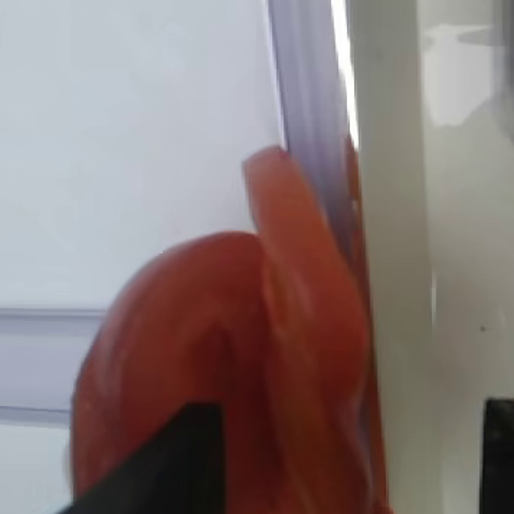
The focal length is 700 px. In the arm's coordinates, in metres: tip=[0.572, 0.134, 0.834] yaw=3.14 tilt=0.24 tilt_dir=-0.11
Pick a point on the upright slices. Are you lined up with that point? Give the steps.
Upright slices: pixel (268, 454)
Going straight down, the gripper lands at: (354, 452)
Gap right in the picture ≈ -0.021 m
Gap up in the picture ≈ -0.013 m
Picture right, in the arm's axes = (cos(yaw), sin(yaw)) = (cos(3.14), sin(3.14)) = (-1.000, 0.002)
Picture up, in the arm's axes = (-sin(yaw), cos(yaw)) = (-0.002, -1.000)
Move = gap right × picture right + gap up × picture up = -0.021 × (-1.000, 0.002) + (-0.013) × (-0.002, -1.000) = (0.021, 0.013) m
New position = tip + move = (0.572, 0.134) + (0.021, 0.013) = (0.593, 0.147) m
Length of the move = √(0.021² + 0.013²) = 0.025 m
Lined up (within 0.02 m)? 0.025 ≥ 0.02, so no
